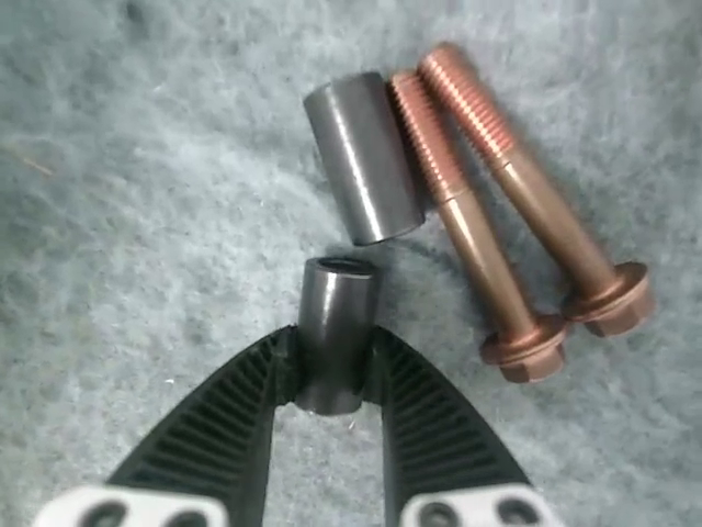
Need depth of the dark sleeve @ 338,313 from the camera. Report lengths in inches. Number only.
4.4
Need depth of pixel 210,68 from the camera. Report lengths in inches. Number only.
4.5
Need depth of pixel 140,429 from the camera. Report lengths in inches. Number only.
5.3
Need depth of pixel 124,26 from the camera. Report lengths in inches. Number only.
4.5
